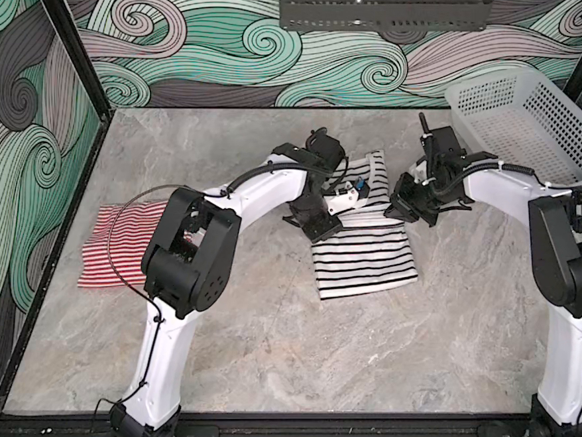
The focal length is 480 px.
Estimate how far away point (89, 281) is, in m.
0.929
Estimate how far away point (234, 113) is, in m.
1.232
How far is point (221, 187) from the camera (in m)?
0.609
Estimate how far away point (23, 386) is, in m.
0.810
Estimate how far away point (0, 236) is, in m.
0.878
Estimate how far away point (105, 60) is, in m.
1.164
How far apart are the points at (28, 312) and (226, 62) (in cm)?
67.4
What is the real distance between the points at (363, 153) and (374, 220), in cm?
20.2
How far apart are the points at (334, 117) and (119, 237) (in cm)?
57.7
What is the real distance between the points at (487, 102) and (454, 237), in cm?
38.3
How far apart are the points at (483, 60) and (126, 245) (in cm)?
90.5
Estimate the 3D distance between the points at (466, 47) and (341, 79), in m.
0.307
